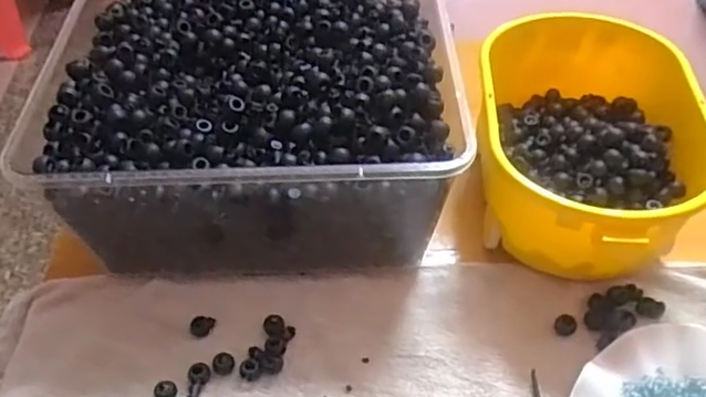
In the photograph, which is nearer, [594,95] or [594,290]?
[594,290]

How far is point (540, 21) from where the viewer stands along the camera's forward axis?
577 millimetres

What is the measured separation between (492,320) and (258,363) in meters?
0.178

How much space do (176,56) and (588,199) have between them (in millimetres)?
346

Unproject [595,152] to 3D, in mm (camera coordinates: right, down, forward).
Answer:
(193, -36, 509)

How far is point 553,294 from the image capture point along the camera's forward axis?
1.604 ft

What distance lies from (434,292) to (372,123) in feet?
0.480

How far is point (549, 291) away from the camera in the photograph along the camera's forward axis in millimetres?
491

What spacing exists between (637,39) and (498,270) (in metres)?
0.236

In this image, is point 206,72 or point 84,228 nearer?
point 84,228

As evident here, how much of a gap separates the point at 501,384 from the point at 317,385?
0.130m

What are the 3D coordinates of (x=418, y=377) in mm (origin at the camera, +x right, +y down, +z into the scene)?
(47, 129, 448)

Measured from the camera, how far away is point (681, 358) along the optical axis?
0.441 m

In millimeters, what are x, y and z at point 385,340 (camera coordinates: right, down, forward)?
(24, 106, 468)

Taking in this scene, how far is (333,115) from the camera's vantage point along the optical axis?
450 millimetres

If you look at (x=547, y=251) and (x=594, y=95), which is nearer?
(x=547, y=251)

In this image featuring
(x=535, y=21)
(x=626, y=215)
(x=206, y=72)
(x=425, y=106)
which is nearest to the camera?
(x=626, y=215)

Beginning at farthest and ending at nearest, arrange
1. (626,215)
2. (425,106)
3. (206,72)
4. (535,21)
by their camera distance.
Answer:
(535,21)
(206,72)
(425,106)
(626,215)

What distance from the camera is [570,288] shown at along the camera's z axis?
1.613 ft

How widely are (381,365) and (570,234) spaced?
16.2 cm

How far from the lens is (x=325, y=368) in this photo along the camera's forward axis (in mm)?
453

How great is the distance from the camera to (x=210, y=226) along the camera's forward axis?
450mm

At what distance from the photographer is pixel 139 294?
0.487 m
